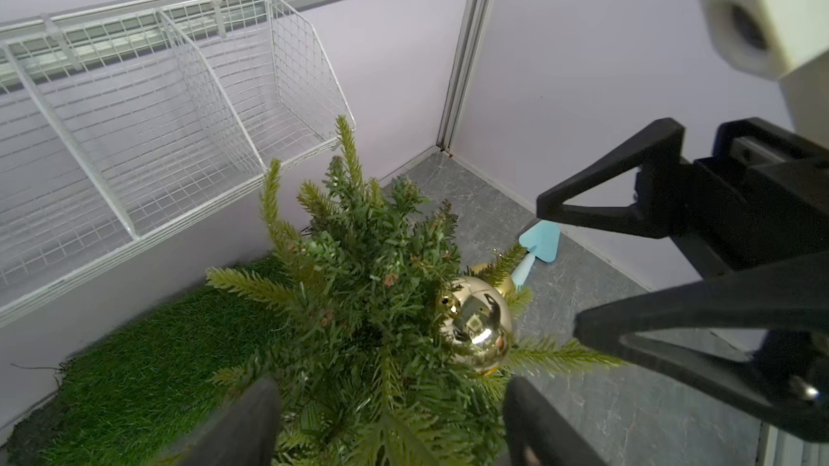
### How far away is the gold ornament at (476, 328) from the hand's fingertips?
Approx. 99 millimeters.

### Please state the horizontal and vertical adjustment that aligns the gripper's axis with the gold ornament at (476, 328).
52 millimeters to the right, then 45 millimeters down.

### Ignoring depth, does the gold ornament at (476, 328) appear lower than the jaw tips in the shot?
No.

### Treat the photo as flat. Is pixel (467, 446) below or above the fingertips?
Below.

